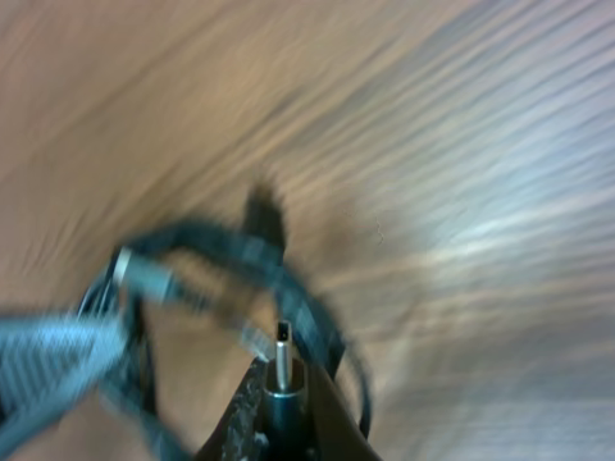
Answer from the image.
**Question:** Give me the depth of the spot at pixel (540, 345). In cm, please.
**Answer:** 20.0 centimetres

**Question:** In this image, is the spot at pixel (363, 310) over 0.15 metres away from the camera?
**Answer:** yes

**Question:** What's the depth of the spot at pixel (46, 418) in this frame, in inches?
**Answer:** 6.7 inches

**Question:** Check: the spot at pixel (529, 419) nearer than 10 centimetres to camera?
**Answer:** no

